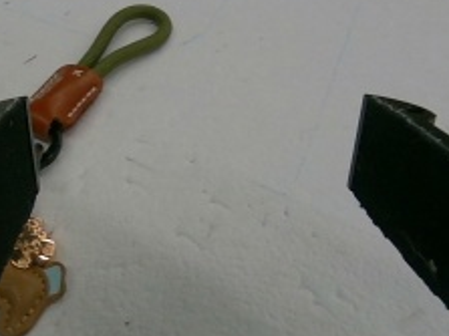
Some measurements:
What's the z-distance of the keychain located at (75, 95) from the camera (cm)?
17.9 cm

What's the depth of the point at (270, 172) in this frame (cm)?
18.2 cm

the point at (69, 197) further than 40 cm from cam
no

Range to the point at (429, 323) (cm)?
15.3 cm

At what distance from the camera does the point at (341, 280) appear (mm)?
157 mm

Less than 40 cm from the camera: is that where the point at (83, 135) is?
yes

